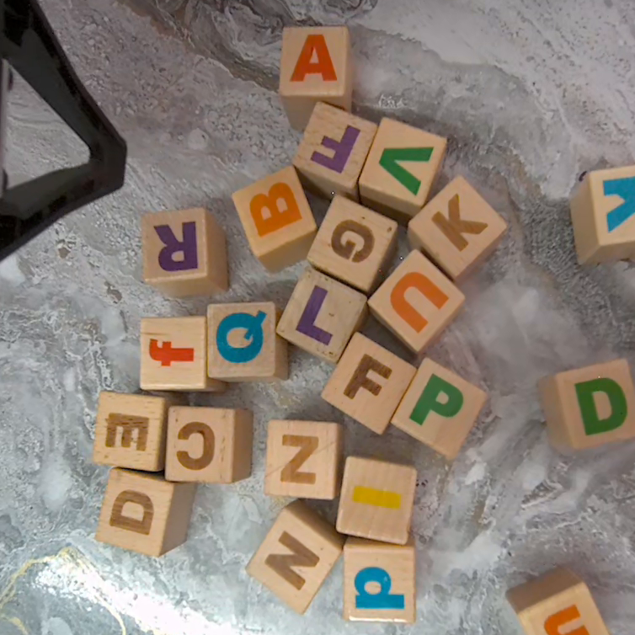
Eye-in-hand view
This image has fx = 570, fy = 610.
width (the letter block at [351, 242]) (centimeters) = 3.2
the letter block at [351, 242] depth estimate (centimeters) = 24.0
